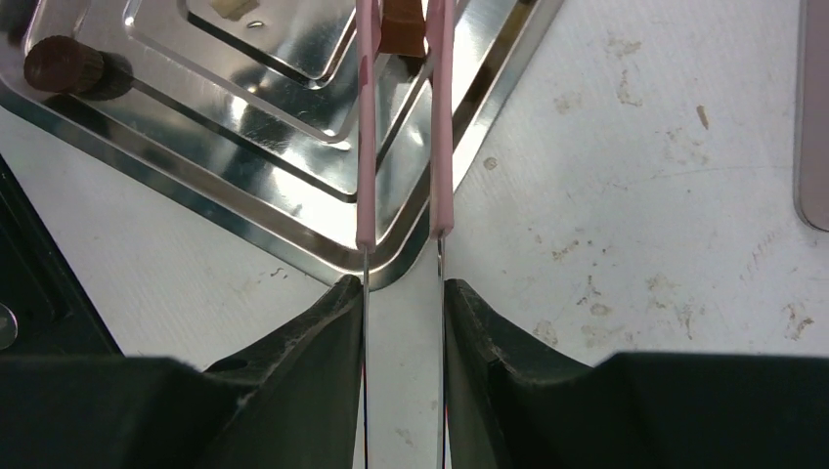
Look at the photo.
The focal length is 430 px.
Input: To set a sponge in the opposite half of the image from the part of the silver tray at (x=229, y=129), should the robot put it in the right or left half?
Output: right
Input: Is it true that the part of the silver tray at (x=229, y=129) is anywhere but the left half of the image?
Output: no
